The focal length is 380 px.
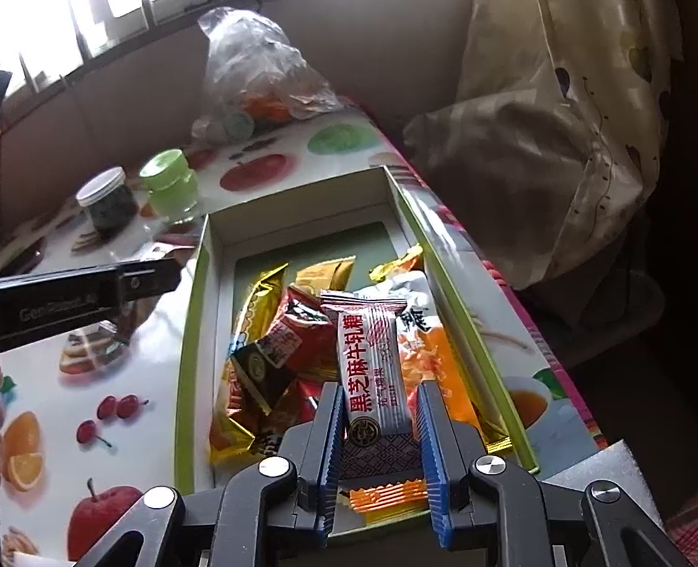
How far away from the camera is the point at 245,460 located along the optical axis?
0.548ft

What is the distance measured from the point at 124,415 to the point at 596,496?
255 millimetres

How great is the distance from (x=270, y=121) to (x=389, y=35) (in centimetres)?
27.8

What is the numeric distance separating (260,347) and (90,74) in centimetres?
67.4

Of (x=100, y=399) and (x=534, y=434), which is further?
(x=100, y=399)

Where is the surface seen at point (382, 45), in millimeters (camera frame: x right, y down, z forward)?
(52, -423, 582)

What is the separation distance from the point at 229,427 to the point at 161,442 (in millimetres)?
64

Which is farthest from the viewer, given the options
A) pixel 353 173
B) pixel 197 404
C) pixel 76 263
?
pixel 76 263

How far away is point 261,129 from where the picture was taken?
51.8 cm

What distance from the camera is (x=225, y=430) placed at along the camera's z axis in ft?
0.557

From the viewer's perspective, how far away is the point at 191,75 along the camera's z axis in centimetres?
54.8

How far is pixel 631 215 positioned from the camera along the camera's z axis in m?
0.422

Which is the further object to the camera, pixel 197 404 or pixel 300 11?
pixel 300 11

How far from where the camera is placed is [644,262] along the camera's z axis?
0.522 m

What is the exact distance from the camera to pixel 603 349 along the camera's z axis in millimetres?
556

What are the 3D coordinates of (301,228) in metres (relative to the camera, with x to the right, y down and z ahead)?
(-0.039, -0.044, 0.305)

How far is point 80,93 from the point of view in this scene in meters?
0.508

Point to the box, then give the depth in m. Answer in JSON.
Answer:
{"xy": [196, 318], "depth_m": 0.220}
